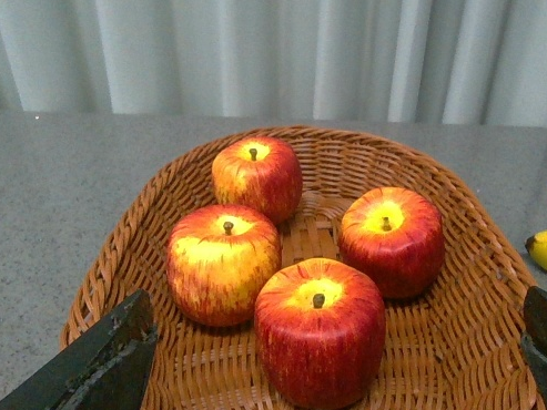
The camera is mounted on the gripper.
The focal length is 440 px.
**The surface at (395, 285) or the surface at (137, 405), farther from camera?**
surface at (395, 285)

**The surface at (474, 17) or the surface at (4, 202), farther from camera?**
surface at (474, 17)

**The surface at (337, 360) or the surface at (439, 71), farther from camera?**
surface at (439, 71)

